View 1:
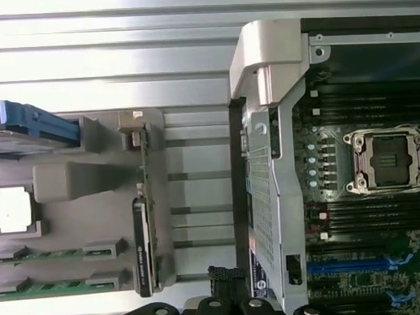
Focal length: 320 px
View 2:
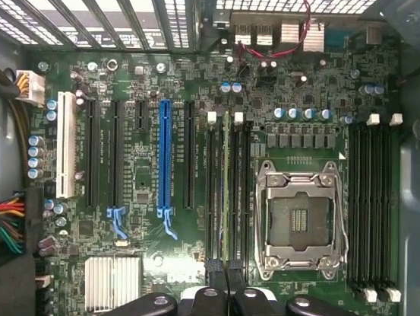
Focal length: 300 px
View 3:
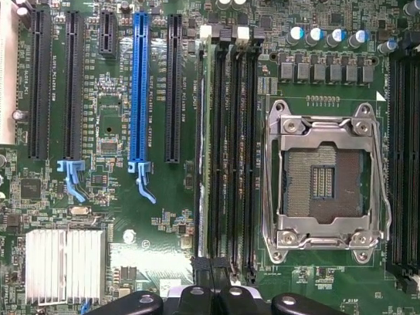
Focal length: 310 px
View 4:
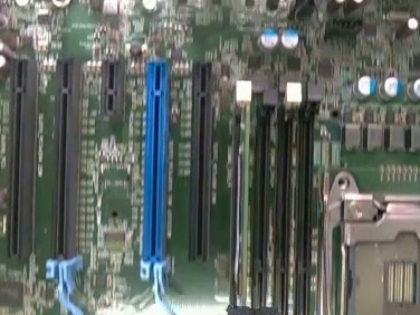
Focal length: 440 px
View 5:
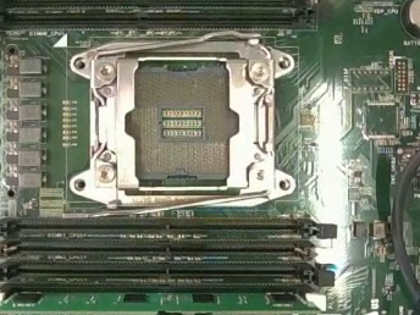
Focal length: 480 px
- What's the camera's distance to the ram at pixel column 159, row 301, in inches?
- I'd say 7.9 inches.
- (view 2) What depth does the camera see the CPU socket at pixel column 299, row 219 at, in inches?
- Around 10.1 inches.
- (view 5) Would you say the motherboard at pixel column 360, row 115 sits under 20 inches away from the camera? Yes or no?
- yes
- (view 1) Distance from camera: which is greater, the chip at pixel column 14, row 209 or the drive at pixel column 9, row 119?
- Probably the chip.
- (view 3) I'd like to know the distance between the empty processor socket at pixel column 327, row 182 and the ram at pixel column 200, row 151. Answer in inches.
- Roughly 3.2 inches in a straight line.
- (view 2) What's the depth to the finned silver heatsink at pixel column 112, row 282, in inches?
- The depth is 9.7 inches.
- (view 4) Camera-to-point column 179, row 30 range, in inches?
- It's 8.2 inches away.
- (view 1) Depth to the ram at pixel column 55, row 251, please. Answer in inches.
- Depth: 14.2 inches.
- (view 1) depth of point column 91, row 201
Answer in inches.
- Close to 14.5 inches.
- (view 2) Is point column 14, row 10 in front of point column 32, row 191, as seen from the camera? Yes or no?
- yes
